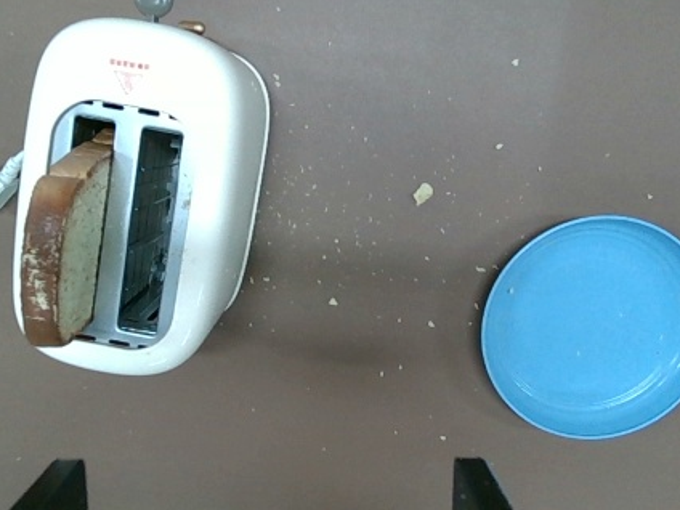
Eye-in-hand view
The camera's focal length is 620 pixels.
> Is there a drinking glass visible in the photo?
No, there is not.
> Say how far the toaster near (148, 214) is from the point at (47, 276). Use inches.
5.0 in
> I want to know how far the toaster near (148, 214) is from the camera. Use inches.
16.6 in
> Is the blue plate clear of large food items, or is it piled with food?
Clear of large food items
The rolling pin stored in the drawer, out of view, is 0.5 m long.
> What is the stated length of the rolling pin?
0.5 m
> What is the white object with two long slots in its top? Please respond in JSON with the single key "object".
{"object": "toaster"}
> How much farther away does the point at (406, 37) sit than the point at (80, 169) in inches?
7.0 in
